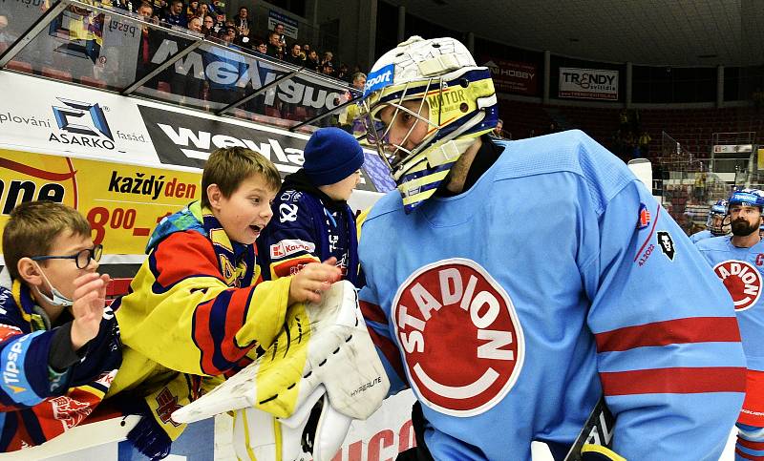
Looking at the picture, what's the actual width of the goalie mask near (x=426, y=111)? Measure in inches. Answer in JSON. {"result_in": 8.8}
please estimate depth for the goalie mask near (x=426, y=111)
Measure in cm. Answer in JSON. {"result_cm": 128.9}
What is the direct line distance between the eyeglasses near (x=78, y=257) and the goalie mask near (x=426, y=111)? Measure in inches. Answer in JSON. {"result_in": 27.0}
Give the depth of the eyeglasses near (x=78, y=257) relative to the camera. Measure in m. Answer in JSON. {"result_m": 1.404}
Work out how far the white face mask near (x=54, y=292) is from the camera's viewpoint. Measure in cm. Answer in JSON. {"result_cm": 137.4}
